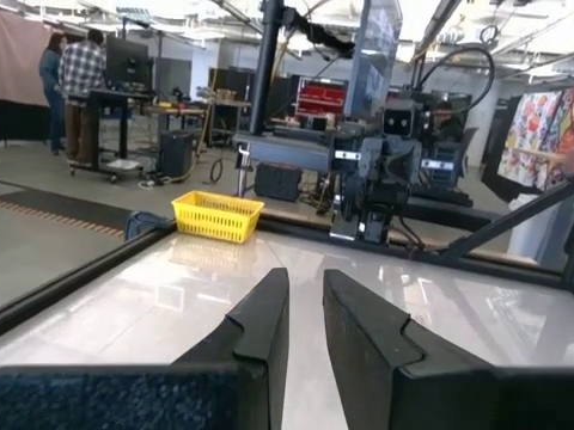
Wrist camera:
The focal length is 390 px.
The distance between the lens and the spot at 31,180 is 3.72 m.
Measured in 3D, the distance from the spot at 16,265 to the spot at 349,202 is 2.19 m.
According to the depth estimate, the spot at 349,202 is 0.82 m from the camera.
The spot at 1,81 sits 4.46 m from the camera.
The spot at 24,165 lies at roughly 4.19 m from the camera.
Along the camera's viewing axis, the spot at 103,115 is 4.22 m out.
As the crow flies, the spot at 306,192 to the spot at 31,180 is 2.73 m.
